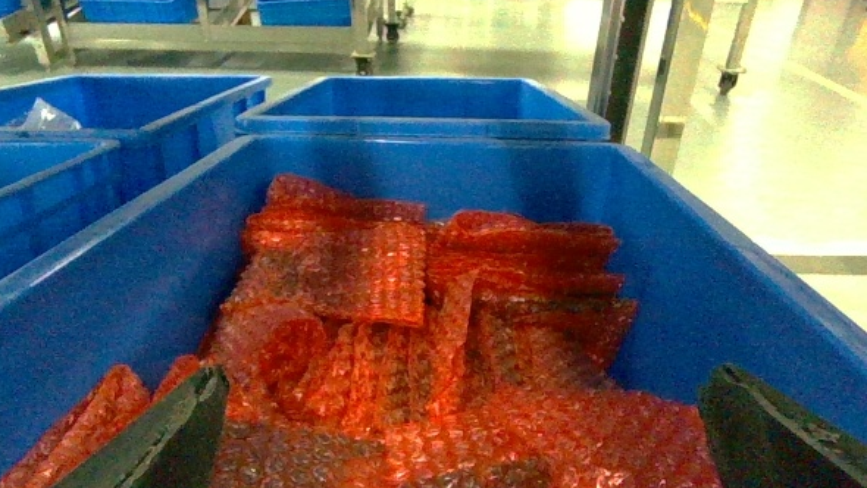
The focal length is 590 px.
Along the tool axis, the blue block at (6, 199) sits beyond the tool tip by 27.2 cm.
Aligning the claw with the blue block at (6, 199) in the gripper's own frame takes 28.0 cm to the left and 9.6 cm down.
